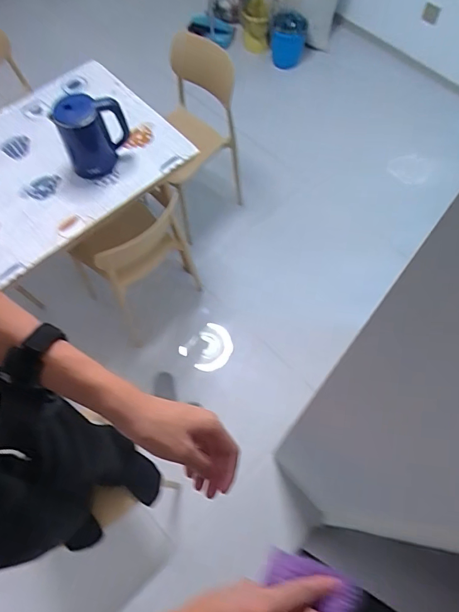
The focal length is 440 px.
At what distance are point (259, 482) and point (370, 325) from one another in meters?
1.203

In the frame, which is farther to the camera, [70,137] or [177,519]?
[177,519]

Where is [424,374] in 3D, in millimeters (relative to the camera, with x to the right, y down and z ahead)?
(266, 93, 599)

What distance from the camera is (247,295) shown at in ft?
6.860

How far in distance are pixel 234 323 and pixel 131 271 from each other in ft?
2.400

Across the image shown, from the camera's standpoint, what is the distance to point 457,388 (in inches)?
22.88

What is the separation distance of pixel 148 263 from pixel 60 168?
401 mm

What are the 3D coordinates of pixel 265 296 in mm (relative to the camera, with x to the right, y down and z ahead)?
(172, -47, 2105)

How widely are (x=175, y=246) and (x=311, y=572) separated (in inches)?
51.68

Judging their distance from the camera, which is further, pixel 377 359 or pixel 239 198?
pixel 239 198

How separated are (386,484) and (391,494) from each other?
0.056 feet

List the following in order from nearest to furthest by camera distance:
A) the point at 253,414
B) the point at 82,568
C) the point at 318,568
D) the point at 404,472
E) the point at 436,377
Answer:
the point at 318,568, the point at 436,377, the point at 404,472, the point at 82,568, the point at 253,414

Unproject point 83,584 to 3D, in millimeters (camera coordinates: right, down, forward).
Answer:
(-506, 966, 1527)

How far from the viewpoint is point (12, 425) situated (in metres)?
0.588

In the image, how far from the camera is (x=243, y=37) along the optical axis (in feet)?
8.321

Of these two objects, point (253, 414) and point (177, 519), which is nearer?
point (177, 519)

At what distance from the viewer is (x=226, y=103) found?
177.3 cm

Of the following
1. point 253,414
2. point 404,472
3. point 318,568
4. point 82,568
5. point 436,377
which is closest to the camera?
point 318,568

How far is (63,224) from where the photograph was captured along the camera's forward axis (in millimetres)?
1307

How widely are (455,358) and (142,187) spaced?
1073mm

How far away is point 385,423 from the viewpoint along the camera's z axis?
64.7cm

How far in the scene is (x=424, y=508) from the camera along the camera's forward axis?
0.656 metres

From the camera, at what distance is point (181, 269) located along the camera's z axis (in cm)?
199.1
